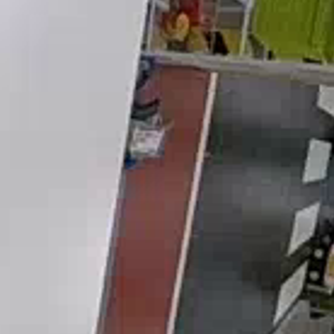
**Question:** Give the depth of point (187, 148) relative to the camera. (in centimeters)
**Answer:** 299.7 centimeters.

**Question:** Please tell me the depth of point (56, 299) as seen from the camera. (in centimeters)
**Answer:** 51.3 centimeters.

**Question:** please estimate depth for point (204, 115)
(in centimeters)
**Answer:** 309.1 centimeters.

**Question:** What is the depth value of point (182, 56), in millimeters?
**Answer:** 1459 millimeters.

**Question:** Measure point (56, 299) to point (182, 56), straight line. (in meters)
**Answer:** 1.051 meters.

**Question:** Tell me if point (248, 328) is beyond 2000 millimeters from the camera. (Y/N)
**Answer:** Y.

